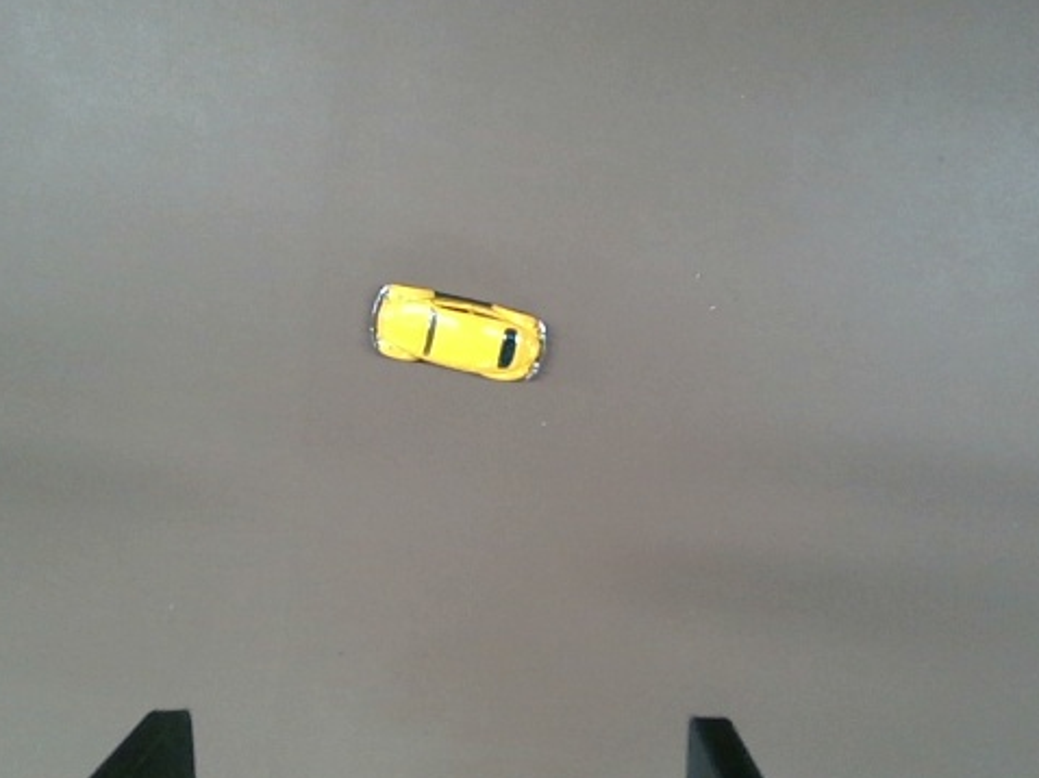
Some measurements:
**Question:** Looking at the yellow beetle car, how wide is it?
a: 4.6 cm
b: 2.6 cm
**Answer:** a: 4.6 cm

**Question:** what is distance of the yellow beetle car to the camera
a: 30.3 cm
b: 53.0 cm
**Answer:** b: 53.0 cm

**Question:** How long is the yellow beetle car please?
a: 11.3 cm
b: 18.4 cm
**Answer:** a: 11.3 cm

